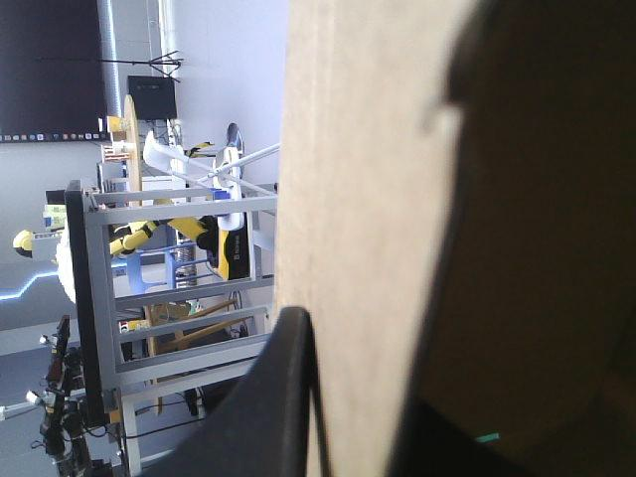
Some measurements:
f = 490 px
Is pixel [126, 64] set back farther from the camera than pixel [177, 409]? yes
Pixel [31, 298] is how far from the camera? 476 cm
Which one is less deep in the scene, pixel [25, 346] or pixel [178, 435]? pixel [178, 435]
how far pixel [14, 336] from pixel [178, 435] 339 cm
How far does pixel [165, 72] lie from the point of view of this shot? 482 cm
